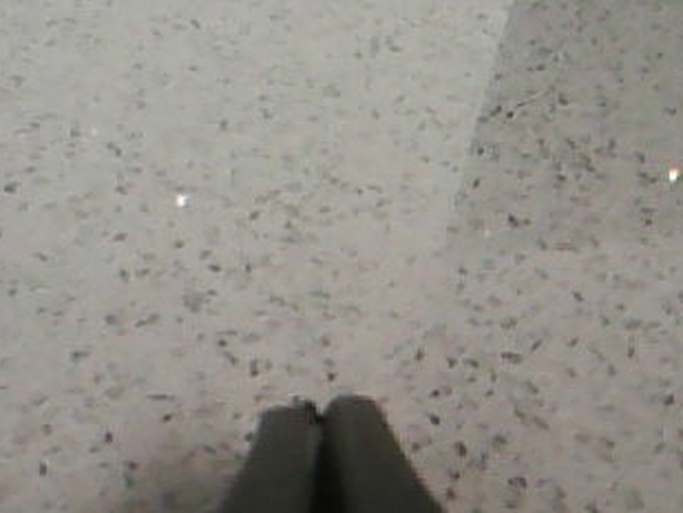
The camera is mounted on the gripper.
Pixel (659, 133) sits 252 millimetres from the camera.
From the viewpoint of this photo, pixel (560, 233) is 219 millimetres away.
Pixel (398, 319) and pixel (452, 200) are 37 millimetres apart.
